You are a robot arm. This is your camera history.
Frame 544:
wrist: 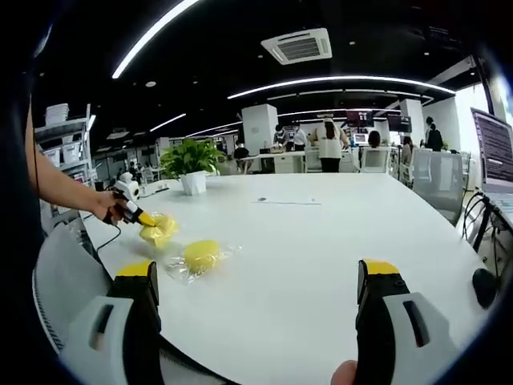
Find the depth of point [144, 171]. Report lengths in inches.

197.3 inches.

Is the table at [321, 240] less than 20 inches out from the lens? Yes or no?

Yes.

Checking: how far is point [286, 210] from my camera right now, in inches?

22.1 inches.

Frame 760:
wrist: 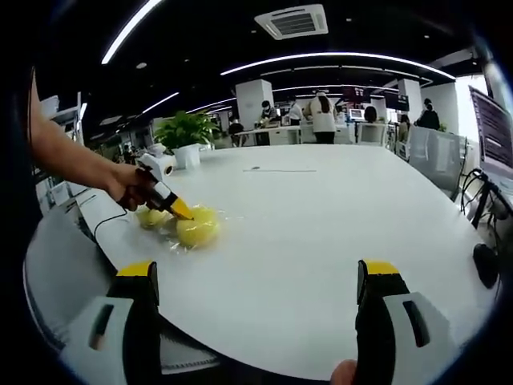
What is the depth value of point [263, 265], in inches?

9.0 inches.

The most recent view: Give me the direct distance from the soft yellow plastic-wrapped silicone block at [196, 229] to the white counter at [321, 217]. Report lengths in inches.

9.4 inches.

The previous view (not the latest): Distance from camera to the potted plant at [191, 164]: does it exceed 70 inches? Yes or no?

No.

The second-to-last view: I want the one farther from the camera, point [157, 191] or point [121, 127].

Point [121, 127].

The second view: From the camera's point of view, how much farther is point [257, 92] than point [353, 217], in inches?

177.2 inches.

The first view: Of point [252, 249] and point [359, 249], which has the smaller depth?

Point [359, 249].

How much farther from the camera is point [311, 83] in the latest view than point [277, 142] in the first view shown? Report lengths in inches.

33.8 inches.

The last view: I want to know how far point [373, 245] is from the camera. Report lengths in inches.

8.4 inches.

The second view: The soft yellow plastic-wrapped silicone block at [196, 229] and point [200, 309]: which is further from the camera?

The soft yellow plastic-wrapped silicone block at [196, 229].

